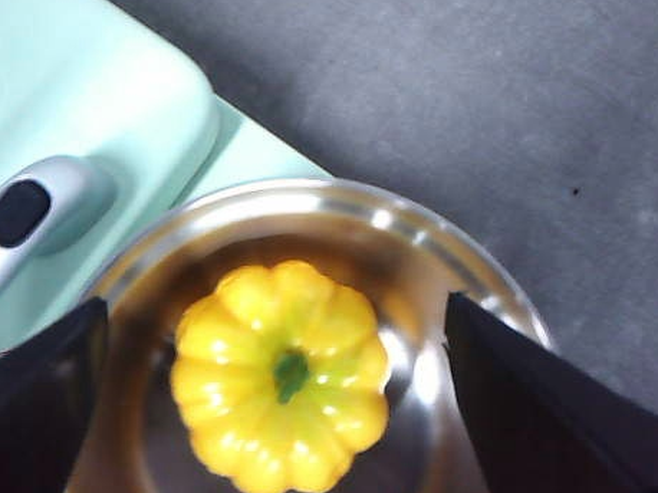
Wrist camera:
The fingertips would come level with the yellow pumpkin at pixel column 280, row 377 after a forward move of 71 mm.
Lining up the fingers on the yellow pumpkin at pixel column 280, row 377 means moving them 1 mm to the right and 73 mm down.
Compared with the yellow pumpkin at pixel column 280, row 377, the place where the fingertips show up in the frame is higher.
